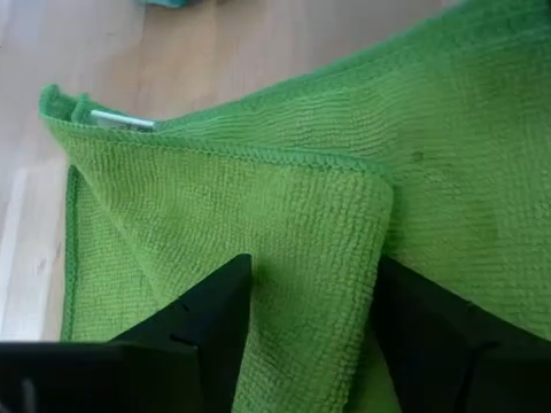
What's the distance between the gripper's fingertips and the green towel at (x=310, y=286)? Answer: About 9 millimeters straight-line.
